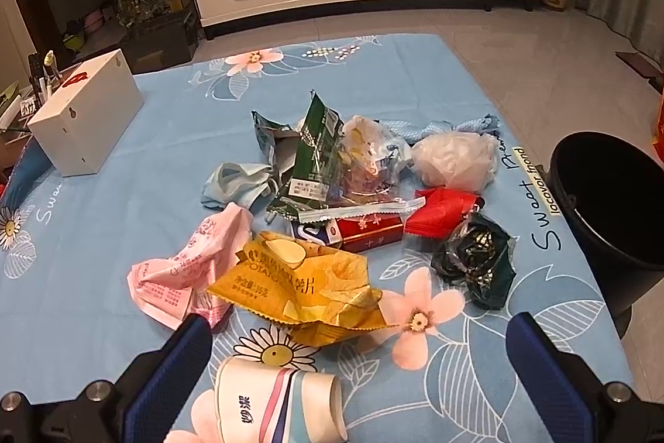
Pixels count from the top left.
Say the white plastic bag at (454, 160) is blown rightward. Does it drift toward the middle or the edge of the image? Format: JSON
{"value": "the edge"}
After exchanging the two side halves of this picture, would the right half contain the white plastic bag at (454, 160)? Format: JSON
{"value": "no"}
